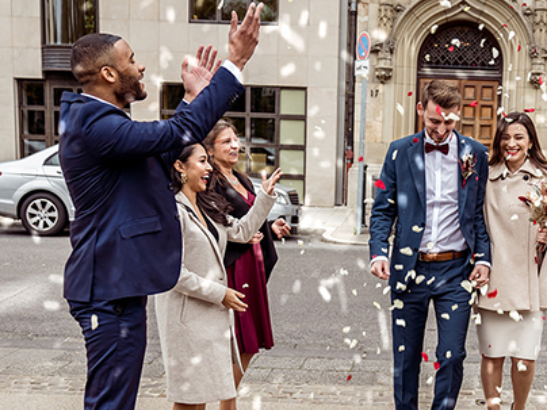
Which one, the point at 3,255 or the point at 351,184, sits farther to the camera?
the point at 351,184

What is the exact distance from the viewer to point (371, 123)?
19.6m

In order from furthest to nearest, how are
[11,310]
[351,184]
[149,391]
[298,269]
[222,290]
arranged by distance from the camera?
[351,184] > [298,269] > [11,310] > [149,391] > [222,290]

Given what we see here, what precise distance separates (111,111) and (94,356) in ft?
3.33

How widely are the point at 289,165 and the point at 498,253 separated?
1585 cm

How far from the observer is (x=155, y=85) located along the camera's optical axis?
2072 cm

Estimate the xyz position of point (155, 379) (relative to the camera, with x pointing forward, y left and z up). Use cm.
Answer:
(667, 90, -135)

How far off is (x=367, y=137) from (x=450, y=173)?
1476cm

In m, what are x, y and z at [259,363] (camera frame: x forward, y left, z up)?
(6.99, 0.11, -1.30)

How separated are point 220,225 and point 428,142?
1.28 m

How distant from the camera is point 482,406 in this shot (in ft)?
19.0

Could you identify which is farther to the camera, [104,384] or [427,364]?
[427,364]

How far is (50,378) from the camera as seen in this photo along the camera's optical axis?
21.9 ft

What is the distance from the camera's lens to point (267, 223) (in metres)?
5.60

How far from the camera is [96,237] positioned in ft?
12.2

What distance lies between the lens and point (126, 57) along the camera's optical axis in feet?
12.5

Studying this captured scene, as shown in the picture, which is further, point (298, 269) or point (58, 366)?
point (298, 269)

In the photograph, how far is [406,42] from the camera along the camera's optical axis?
19.5 meters

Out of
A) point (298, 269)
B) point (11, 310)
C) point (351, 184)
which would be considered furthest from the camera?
point (351, 184)

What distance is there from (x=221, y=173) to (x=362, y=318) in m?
4.11

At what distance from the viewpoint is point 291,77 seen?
66.4 ft

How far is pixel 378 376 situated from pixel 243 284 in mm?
1895

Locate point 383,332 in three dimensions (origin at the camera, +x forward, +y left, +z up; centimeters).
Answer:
(809, -105, -122)
